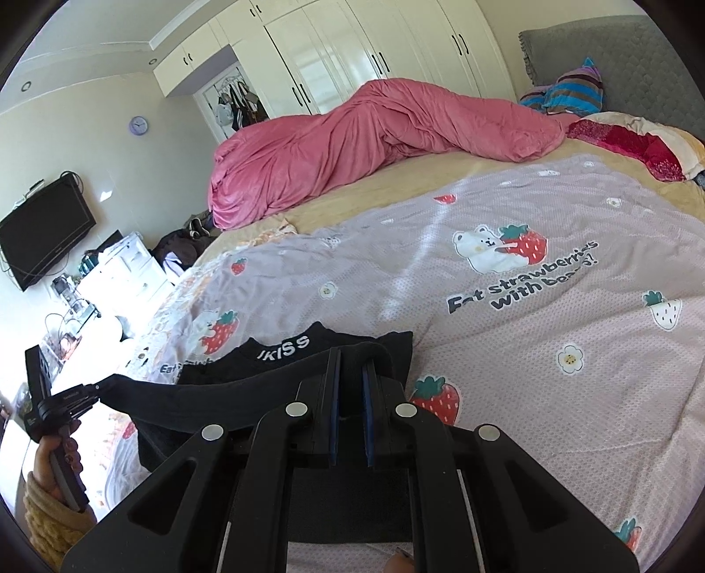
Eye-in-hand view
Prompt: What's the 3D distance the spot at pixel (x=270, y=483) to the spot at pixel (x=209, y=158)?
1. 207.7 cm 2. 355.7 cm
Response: 2. 355.7 cm

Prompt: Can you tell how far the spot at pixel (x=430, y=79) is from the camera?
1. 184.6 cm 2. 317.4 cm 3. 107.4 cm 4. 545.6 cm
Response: 1. 184.6 cm

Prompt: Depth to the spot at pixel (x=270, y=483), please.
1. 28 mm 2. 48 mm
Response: 2. 48 mm

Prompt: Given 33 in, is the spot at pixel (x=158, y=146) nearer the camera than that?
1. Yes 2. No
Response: 2. No

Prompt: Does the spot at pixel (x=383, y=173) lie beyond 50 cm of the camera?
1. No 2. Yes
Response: 2. Yes

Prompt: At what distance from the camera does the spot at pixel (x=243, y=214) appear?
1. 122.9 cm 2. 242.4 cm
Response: 1. 122.9 cm

